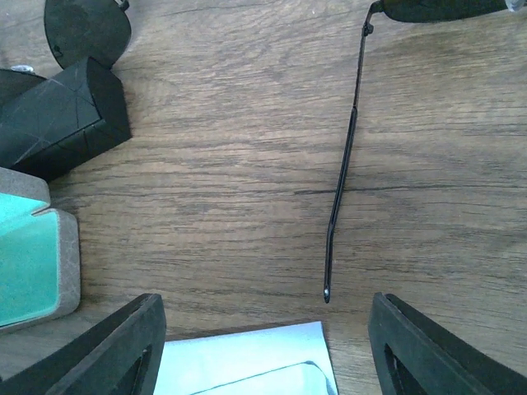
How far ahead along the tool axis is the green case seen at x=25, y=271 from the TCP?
Around 10.3cm forward.
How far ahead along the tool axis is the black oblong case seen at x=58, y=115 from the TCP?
Around 12.8cm forward.
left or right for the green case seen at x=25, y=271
Left, I think.
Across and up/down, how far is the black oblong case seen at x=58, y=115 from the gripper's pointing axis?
The sideways and vertical offset from the gripper's axis to the black oblong case seen at x=58, y=115 is 13.0cm to the left and 3.4cm up.
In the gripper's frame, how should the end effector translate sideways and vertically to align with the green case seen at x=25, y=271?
The in-plane displacement from the gripper axis to the green case seen at x=25, y=271 amounts to 16.6cm to the left and 6.8cm down.
